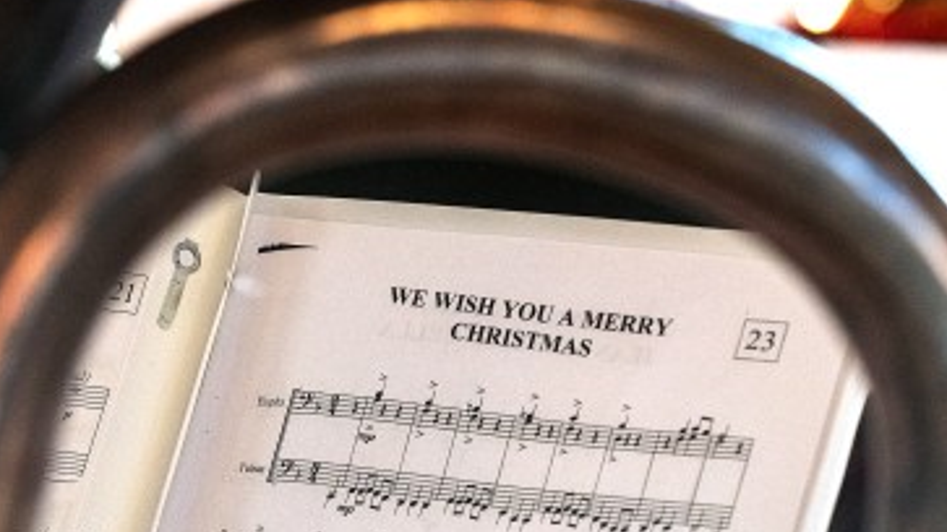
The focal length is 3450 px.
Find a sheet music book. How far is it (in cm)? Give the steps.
Position in the image: (450, 460)
Edges: (58, 444), (825, 507)
Apparent size = √((825 − 58)² + (507 − 444)²) = 770 px
Real size ≈ 26.0 cm
Distance from the camera = focal length × real size ÷ apparent size = 3450 × 26.0 ÷ 770 = 116.5 cm
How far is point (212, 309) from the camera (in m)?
1.174
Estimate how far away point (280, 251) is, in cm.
116.9
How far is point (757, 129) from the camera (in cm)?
72.1
